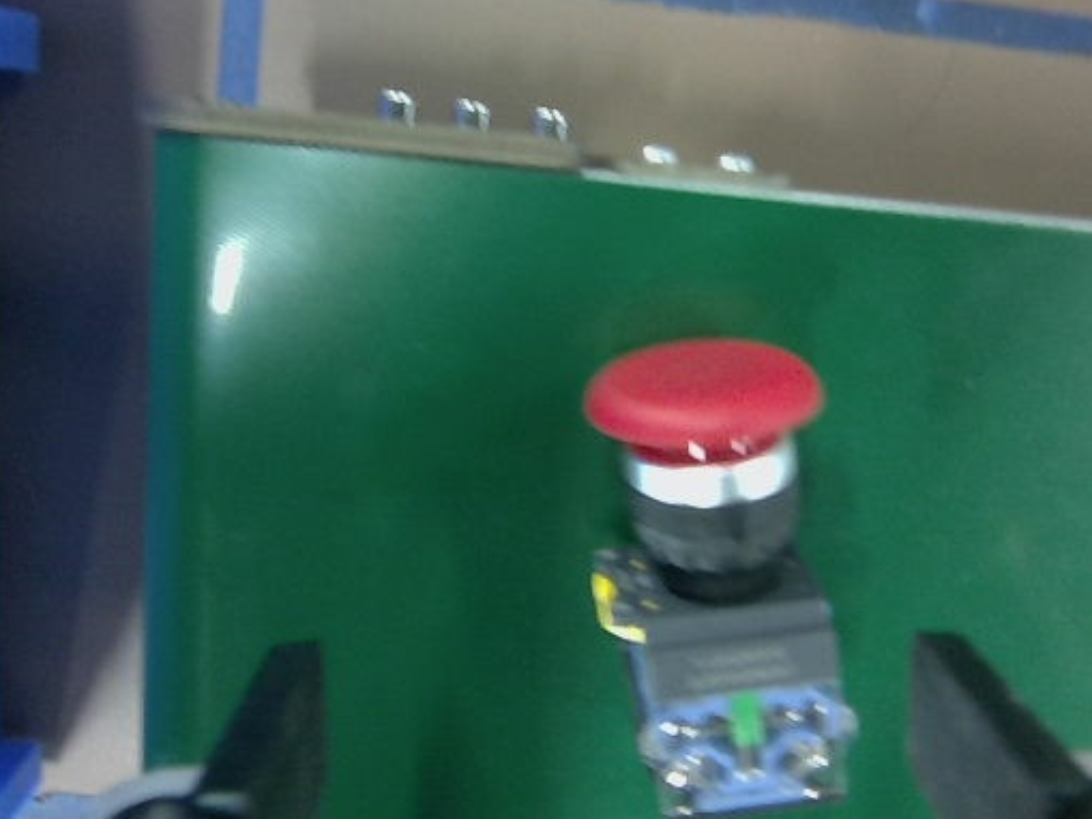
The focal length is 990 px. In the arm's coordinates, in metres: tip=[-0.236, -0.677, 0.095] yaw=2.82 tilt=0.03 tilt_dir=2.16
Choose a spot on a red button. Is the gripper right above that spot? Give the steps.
Red button: at (719, 395)
Where the gripper would land: (593, 582)
Error right in the image ~ 0.023 m
Error up in the image ~ 0.037 m
Image right, in the arm's axes = (cos(yaw), sin(yaw)) = (cos(2.82), sin(2.82)) = (-0.949, 0.316)
Image up, in the arm's axes = (-sin(yaw), cos(yaw)) = (-0.316, -0.949)
Move = error right * image right + error up * image up = 0.023 * (-0.949, 0.316) + 0.037 * (-0.316, -0.949) = (-0.034, -0.028) m
New position = tip + move = (-0.236, -0.677) + (-0.034, -0.028) = (-0.270, -0.705) m
Distance to move = sqrt((-0.034)**2 + (-0.028)**2) = 0.044 m
Lined up (within 0.02 m)? 0.044 >= 0.02, so no
